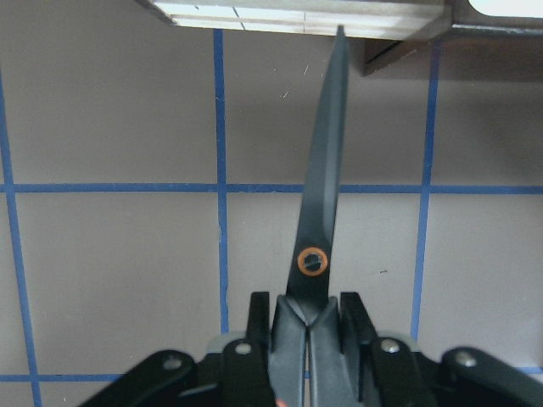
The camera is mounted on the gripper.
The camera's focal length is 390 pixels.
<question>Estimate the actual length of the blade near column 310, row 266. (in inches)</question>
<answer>4.0 inches.</answer>
